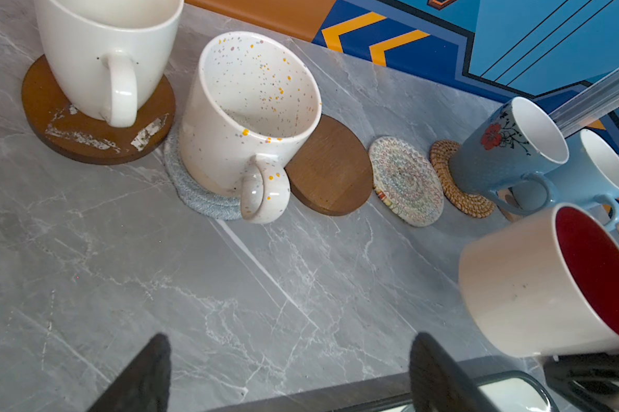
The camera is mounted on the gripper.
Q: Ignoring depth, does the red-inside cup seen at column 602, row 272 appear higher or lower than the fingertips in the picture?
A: higher
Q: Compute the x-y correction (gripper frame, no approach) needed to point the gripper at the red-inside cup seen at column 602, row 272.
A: 224 mm right, 95 mm down
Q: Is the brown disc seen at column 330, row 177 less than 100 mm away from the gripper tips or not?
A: no
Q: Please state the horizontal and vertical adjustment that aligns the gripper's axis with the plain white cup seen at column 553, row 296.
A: 159 mm right, 78 mm down
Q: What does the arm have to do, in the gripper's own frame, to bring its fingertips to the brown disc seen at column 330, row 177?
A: 42 mm right, 87 mm down, 241 mm forward
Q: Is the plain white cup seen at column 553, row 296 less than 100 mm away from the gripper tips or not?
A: no
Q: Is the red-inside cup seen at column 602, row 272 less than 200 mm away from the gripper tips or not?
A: no
